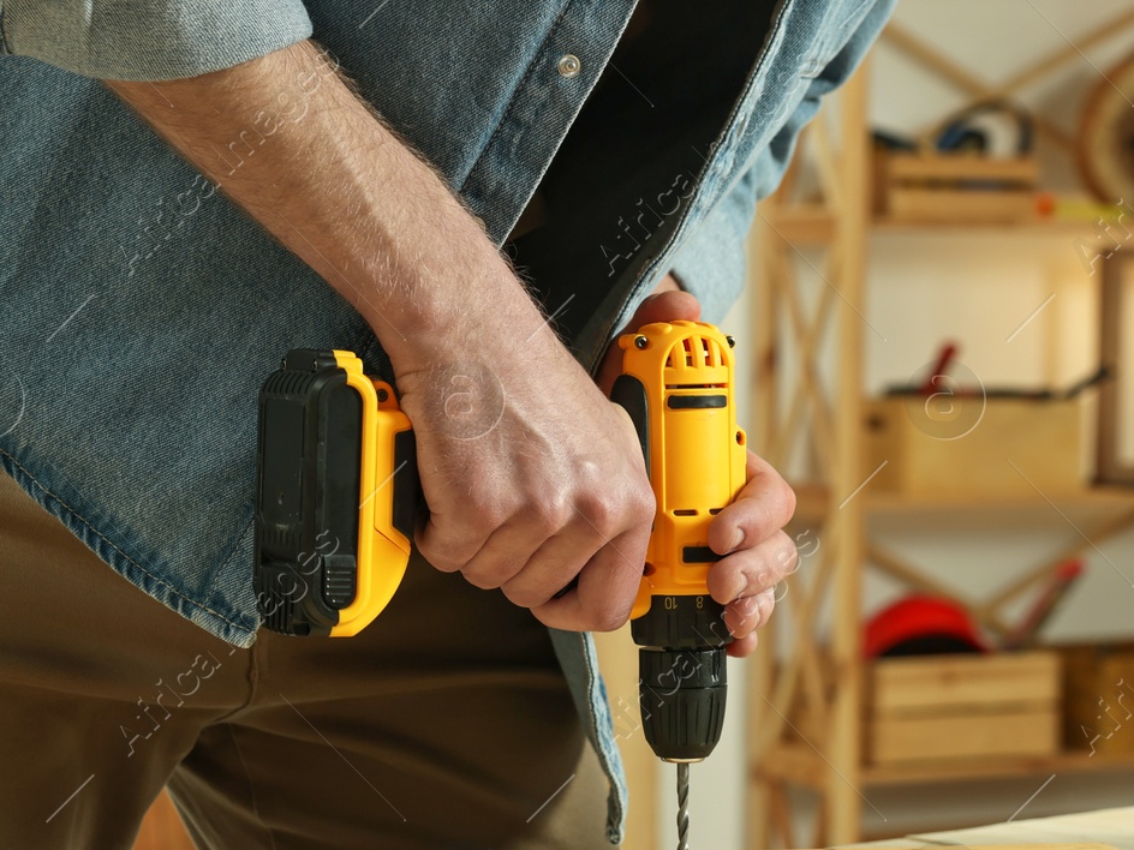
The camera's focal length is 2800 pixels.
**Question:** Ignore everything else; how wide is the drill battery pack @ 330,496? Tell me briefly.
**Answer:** 6.6 centimeters

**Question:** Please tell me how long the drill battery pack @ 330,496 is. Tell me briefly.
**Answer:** close to 11.4 centimeters

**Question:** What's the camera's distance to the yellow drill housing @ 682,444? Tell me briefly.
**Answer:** Looks like 122.7 centimeters.

